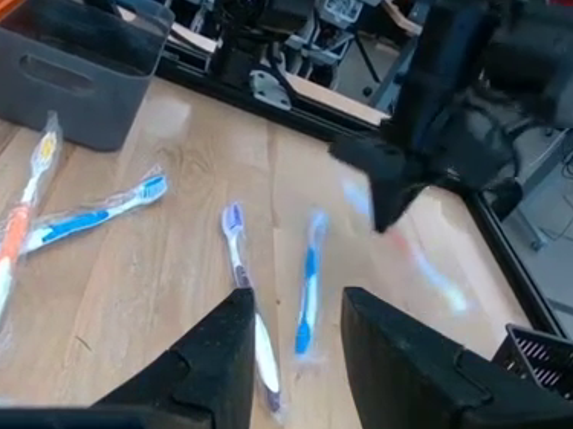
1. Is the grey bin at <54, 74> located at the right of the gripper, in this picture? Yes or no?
no
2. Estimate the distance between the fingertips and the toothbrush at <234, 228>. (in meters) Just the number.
0.322
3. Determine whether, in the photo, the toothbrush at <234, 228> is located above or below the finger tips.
above
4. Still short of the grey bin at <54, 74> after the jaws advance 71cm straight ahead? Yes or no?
no
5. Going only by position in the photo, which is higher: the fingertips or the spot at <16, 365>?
the fingertips
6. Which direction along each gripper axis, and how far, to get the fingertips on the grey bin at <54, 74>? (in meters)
0.165 to the left, then 0.029 up, then 0.307 forward
